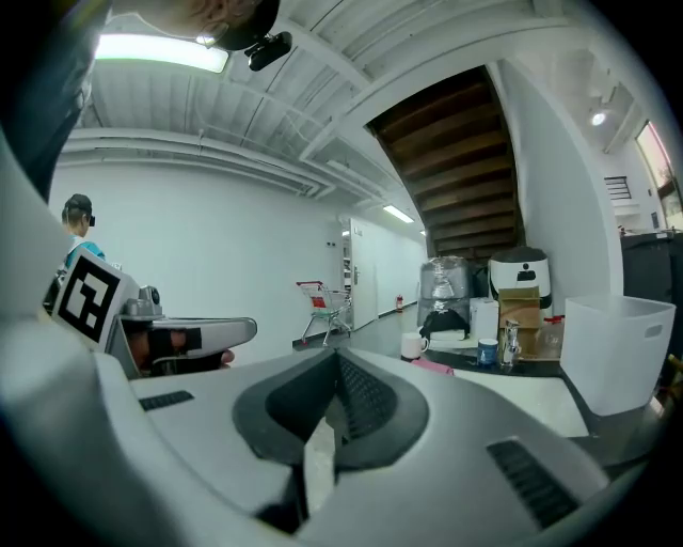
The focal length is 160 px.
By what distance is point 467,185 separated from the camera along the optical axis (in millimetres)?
1457

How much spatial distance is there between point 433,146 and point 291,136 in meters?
1.59

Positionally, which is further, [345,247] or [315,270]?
[345,247]

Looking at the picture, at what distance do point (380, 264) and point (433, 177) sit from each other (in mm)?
2228

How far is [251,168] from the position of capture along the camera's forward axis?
1679 millimetres

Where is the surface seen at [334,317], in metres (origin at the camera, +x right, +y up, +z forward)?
(-0.062, -0.649, 2.082)

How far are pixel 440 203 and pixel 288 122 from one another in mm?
2005

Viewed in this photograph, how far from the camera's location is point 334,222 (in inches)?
107.84

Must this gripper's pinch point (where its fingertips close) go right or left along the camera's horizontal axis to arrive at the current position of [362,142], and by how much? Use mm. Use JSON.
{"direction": "right", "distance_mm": 255}

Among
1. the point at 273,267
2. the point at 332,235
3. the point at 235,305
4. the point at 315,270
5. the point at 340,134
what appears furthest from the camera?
the point at 332,235

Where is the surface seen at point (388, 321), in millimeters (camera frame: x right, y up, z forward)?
(1028, -1077, 3158)

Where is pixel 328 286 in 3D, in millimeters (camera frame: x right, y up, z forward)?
(-175, -283, 2523)

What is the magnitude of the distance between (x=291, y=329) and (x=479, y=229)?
9.485 ft

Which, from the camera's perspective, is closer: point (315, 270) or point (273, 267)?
point (273, 267)

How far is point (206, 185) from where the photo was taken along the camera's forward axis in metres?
1.41

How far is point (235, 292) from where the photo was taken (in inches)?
63.49

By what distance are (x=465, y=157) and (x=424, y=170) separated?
1.574ft

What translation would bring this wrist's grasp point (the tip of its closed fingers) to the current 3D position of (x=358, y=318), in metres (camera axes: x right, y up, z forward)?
(0.337, -0.824, 2.636)

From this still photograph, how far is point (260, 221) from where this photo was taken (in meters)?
1.88

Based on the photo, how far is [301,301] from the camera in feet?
7.16

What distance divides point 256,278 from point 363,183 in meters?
2.05

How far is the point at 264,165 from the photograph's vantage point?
1562mm

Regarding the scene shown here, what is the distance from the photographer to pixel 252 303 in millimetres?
1729

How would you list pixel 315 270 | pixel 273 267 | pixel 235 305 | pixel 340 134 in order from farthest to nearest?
pixel 315 270 → pixel 273 267 → pixel 235 305 → pixel 340 134

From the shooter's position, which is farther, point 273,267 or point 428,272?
point 273,267

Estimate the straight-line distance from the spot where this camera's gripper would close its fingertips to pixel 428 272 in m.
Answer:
1.73

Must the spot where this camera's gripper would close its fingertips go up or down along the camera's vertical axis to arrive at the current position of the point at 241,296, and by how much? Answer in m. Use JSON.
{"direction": "down", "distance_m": 0.260}
